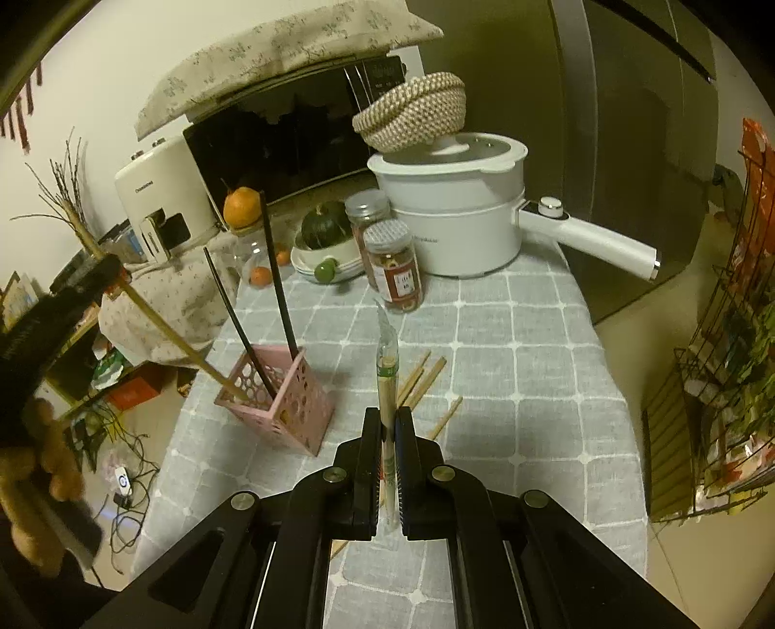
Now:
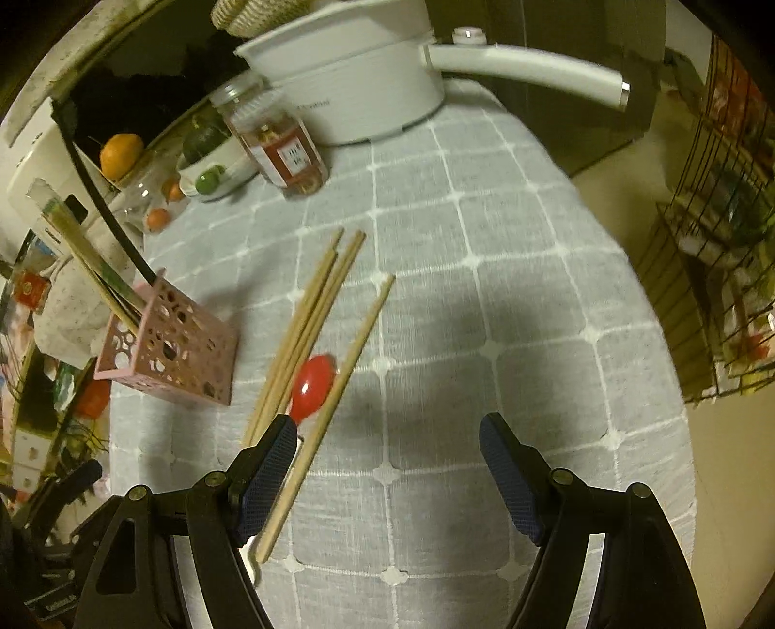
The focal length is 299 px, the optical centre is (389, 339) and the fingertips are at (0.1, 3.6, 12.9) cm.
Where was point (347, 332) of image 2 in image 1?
[422, 429]
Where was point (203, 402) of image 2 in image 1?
[297, 449]
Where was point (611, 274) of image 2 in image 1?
[610, 417]
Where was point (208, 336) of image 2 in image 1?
[317, 403]
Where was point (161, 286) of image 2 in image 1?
[300, 361]
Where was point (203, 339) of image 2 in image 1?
[314, 405]
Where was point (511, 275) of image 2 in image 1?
[540, 411]
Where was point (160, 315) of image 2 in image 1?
[294, 381]
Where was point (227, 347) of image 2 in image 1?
[324, 414]
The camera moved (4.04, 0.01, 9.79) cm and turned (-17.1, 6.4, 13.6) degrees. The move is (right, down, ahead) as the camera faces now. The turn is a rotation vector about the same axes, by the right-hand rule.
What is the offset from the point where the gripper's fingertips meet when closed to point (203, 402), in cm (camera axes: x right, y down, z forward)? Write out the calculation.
In image 1: (297, 449)
Lens distortion: too large to triangulate
Depth ≈ 20.5 cm
Right of the camera ≈ -15.1 cm
Down from the camera ≈ 5.1 cm
Offset = (right, down, depth) - fingertips = (-15.1, 5.1, 20.5) - (0.1, 3.6, 12.9) = (-15.2, 1.5, 7.6) cm
Is that point where the fingertips would close? no
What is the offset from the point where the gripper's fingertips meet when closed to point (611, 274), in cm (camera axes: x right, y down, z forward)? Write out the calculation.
In image 1: (610, 417)
Lens distortion: too large to triangulate
Depth ≈ 17.6 cm
Right of the camera ≈ 16.7 cm
Down from the camera ≈ -5.0 cm
Offset = (right, down, depth) - fingertips = (16.7, -5.0, 17.6) - (0.1, 3.6, 12.9) = (16.6, -8.6, 4.7) cm
Is that point where the fingertips would close? no
